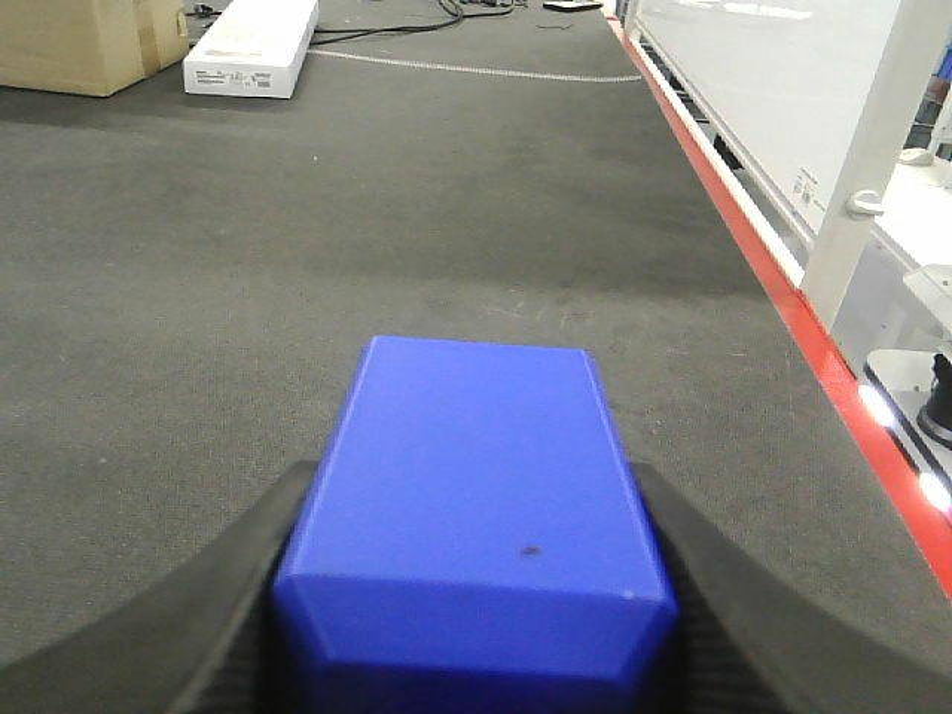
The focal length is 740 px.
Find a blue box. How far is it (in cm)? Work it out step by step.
Location: (470, 565)
Edge pixels: (296, 525), (649, 525)
Size in pixels = 649 - 296 = 353 px
Actual size: about 4.4 cm
Depth = focal length * actual size / size in pixels = 740 * 4.4 / 353 = 9.2 cm
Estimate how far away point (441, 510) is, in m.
0.094
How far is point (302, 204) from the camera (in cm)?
74.1
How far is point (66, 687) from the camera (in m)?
0.072
